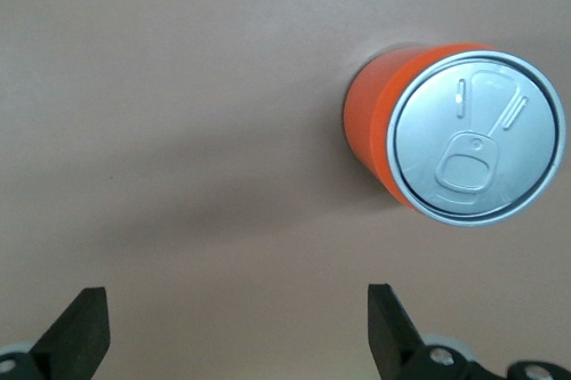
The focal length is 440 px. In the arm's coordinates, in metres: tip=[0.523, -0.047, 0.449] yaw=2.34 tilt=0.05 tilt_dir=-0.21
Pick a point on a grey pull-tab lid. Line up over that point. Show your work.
Grey pull-tab lid: at (476, 137)
Where the gripper would land: (271, 125)
Gap right in the picture ≈ 0.196 m
Gap up in the picture ≈ 0.014 m (measured in the arm's xy plane; from this camera angle, the point appears below the landing spot)
Picture right, in the arm's axes = (cos(yaw), sin(yaw)) = (cos(2.34), sin(2.34)) = (-0.696, 0.718)
Picture up, in the arm's axes = (-sin(yaw), cos(yaw)) = (-0.718, -0.696)
Move = gap right × picture right + gap up × picture up = 0.196 × (-0.696, 0.718) + 0.014 × (-0.718, -0.696) = (-0.146, 0.131) m
Goal = tip + move = (0.523, -0.047) + (-0.146, 0.131) = (0.377, 0.084) m
Distance to move = √((-0.146)² + 0.131²) = 0.196 m
Already lined up (within 0.02 m)? 0.196 ≥ 0.02, so no
